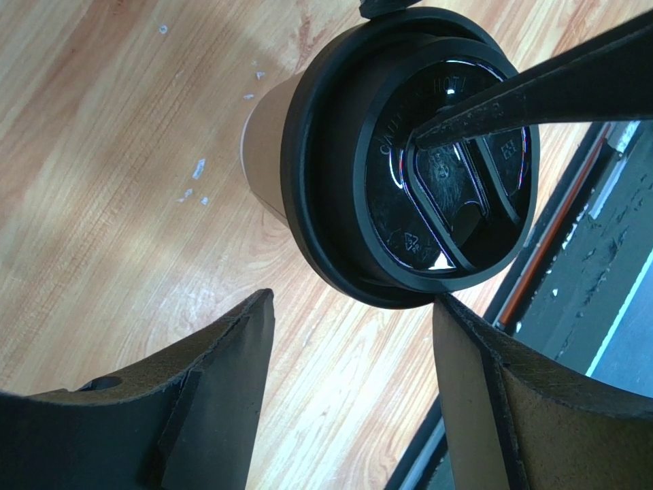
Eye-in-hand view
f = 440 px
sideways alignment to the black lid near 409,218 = right by 1.6 cm
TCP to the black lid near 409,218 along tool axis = 0.5 cm
